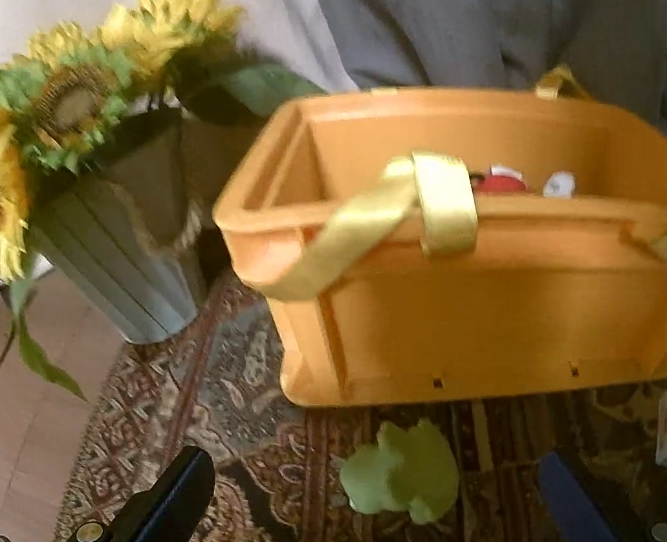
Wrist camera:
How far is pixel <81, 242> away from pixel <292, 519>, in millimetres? 219 mm
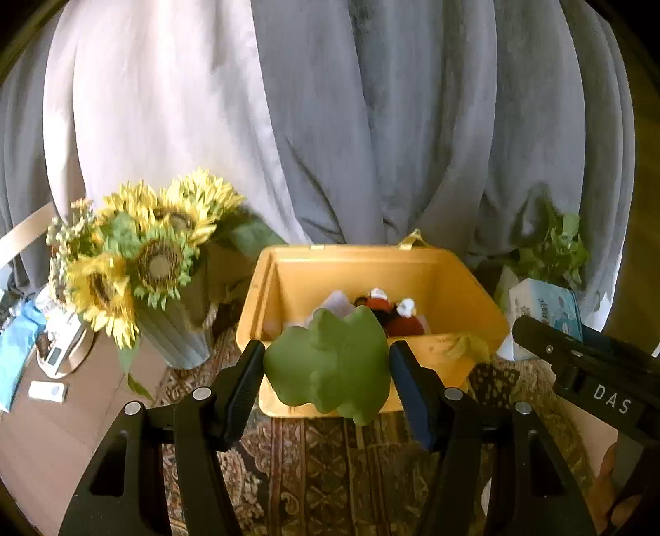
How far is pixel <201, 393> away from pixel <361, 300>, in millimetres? 303 mm
